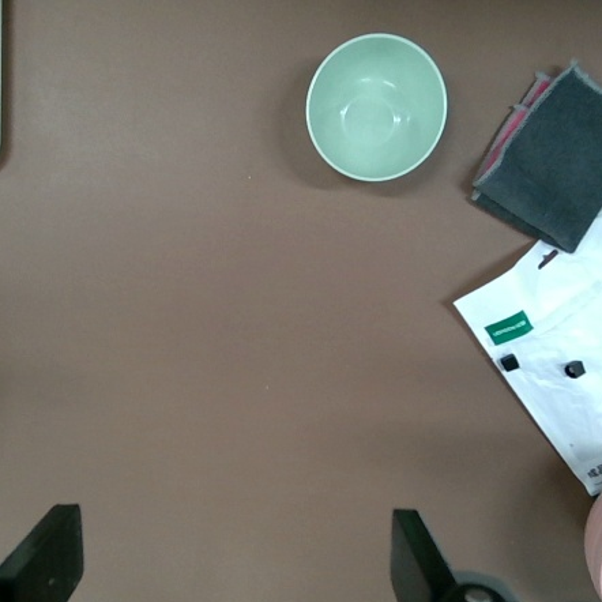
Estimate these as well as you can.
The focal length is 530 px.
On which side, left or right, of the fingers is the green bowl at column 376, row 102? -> right
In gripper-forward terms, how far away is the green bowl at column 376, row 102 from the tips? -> about 355 millimeters
